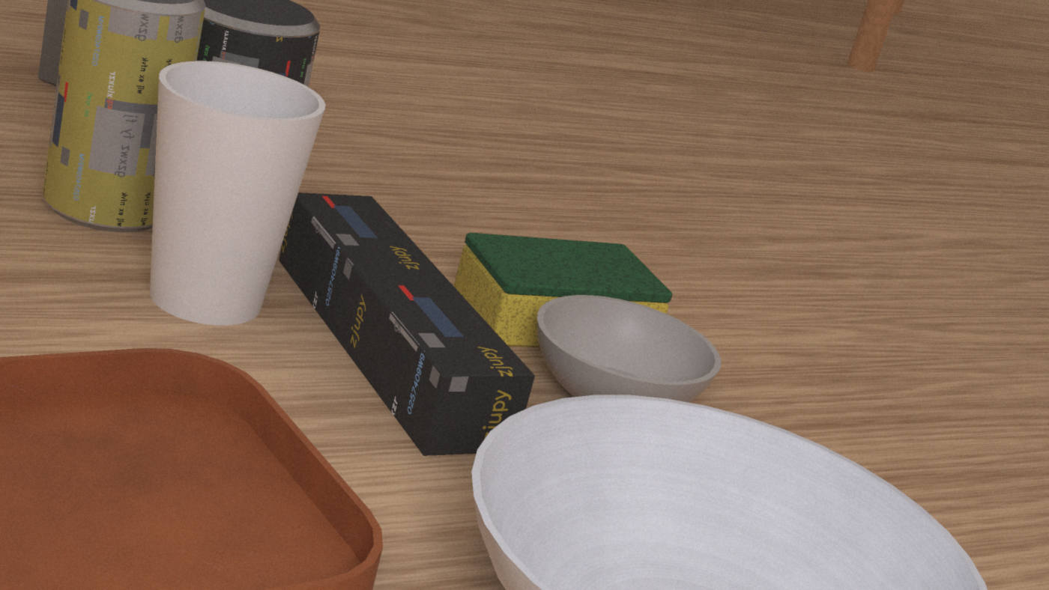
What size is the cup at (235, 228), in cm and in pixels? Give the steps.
Actual span ≈ 12.4 cm
Edge pixels: (231, 324), (243, 65)
Apparent span = sqrt((243 - 231)^2 + (324 - 65)^2) = 259 px
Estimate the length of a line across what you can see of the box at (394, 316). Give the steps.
Actual span ≈ 5.9 cm
Edge pixels: (350, 356), (441, 274)
Apparent span = sqrt((441 - 350)^2 + (356 - 274)^2) = 122 px
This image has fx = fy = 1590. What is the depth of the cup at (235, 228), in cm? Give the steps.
Distance = focal length * actual span / apparent span = 1590 * 12.4 / 259 = 76.1 cm
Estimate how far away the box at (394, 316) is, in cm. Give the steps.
Distance = focal length * actual span / apparent span = 1590 * 5.9 / 122 = 76.9 cm
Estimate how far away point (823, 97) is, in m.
1.45
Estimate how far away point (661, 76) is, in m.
1.38
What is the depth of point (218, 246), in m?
0.72
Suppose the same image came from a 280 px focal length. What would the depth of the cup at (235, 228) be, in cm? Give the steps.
Distance = focal length * actual span / apparent span = 280 * 12.4 / 259 = 13.4 cm
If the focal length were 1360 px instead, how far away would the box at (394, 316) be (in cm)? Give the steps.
Distance = focal length * actual span / apparent span = 1360 * 5.9 / 122 = 65.8 cm
